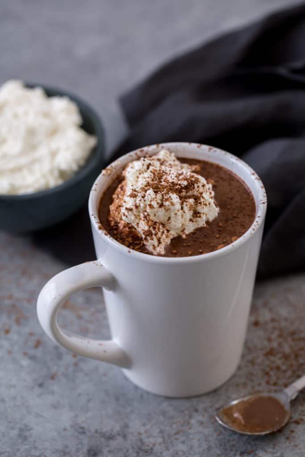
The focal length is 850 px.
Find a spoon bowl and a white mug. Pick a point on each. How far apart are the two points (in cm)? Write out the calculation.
Spoon bowl: pixel (248, 400), depth ≈ 45.5 cm
White mug: pixel (165, 296), depth ≈ 40.9 cm
Gap in the image plane ≈ 7.5 cm
Depth gap = 45.5 - 40.9 = 4.6 cm
Total distance = sqrt(gap in the image plane^2 + depth gap^2) = sqrt(7.5^2 + 4.6^2) = 8.8 cm
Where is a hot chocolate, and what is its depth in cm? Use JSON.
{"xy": [177, 206], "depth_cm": 40.6}
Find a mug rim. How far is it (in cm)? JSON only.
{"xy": [180, 259], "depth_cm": 39.1}
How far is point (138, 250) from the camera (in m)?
0.402
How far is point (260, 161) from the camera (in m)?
0.542
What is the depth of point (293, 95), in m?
0.571
